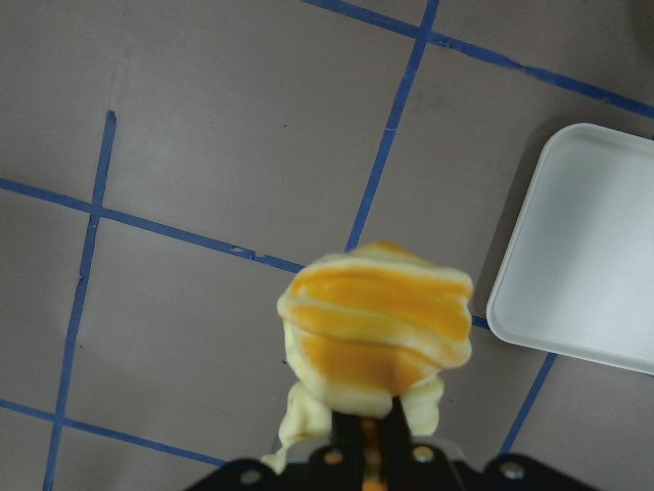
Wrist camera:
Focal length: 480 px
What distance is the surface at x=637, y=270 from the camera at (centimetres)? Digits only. 46.7
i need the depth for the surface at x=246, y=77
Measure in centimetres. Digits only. 42.1
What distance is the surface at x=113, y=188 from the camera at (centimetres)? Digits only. 44.9
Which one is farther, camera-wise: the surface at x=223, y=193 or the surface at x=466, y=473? surface at x=223, y=193
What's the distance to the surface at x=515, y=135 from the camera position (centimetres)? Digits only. 43.5
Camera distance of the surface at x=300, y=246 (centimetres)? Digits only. 46.4
